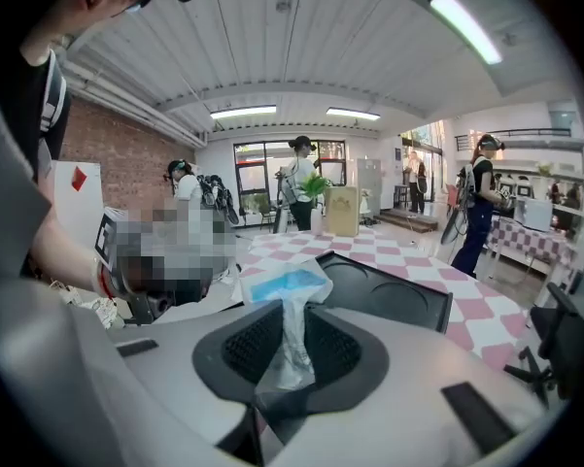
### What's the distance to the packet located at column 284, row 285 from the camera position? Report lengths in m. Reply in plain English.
Relative to the camera, the packet located at column 284, row 285 sits at a depth of 0.11 m.

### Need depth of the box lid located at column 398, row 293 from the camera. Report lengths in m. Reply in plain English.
The camera sees the box lid located at column 398, row 293 at a depth of 0.18 m.

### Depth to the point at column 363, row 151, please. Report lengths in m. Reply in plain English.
The range from the camera to the point at column 363, row 151 is 3.97 m.

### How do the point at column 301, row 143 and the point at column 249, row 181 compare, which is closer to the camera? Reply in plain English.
Of the point at column 301, row 143 and the point at column 249, row 181, the lower depth value goes to the point at column 301, row 143.

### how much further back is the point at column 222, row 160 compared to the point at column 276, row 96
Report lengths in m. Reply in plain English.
The additional distance from the camera to the point at column 222, row 160, beyond the point at column 276, row 96, is 1.61 m.

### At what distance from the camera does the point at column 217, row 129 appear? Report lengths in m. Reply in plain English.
In this image, the depth of the point at column 217, row 129 is roughly 3.24 m.

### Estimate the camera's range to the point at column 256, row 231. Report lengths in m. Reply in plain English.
The distance between the lens and the point at column 256, row 231 is 3.98 m.

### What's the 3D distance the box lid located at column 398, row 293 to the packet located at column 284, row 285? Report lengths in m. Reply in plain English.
As the crow flies, the box lid located at column 398, row 293 to the packet located at column 284, row 285 is 0.19 m.

